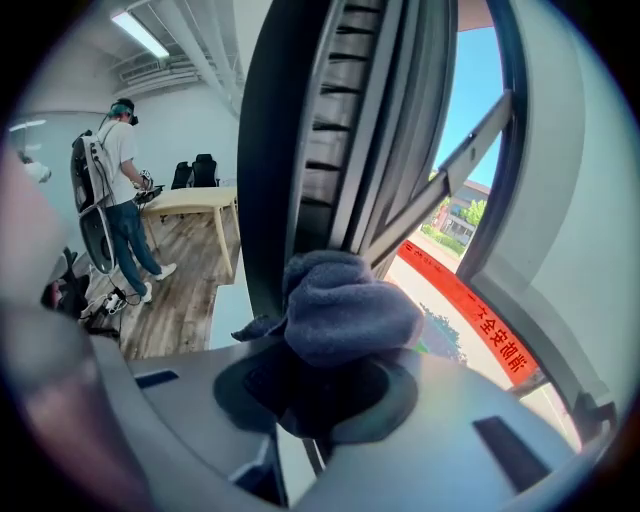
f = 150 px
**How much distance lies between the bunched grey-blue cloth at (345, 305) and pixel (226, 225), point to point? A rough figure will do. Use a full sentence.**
The distance of the bunched grey-blue cloth at (345, 305) from pixel (226, 225) is about 286 centimetres.

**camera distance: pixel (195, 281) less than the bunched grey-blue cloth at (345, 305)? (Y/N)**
N

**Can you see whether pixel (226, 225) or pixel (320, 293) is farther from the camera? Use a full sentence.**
Of pixel (226, 225) and pixel (320, 293), the one sitting further away is pixel (226, 225).

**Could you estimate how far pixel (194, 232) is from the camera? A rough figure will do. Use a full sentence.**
Pixel (194, 232) lies at roughly 207 centimetres from the camera.

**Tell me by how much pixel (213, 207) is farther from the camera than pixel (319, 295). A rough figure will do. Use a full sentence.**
The difference in camera distance, pixel (213, 207) minus pixel (319, 295), is 91 centimetres.

